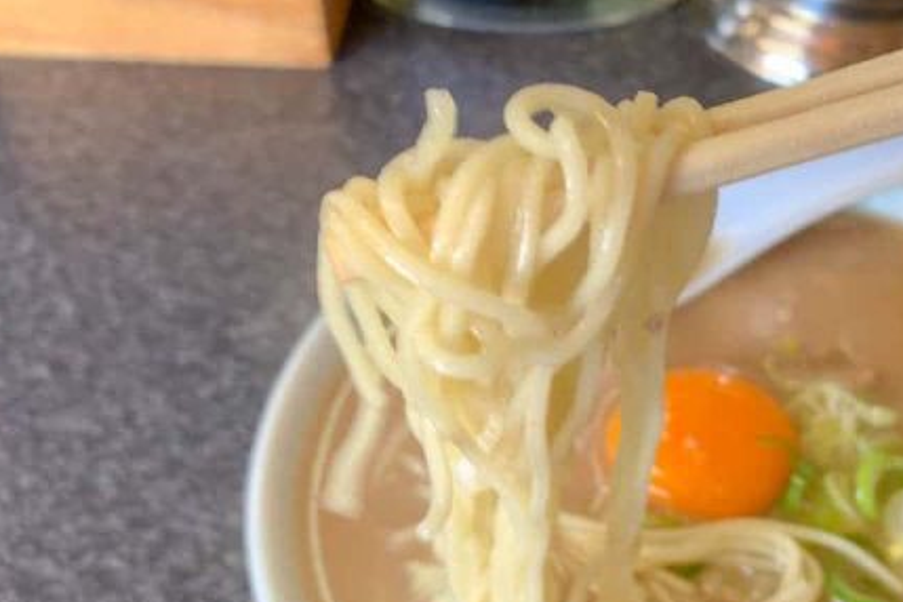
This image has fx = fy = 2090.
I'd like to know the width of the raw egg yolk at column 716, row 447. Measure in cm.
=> about 3.9 cm
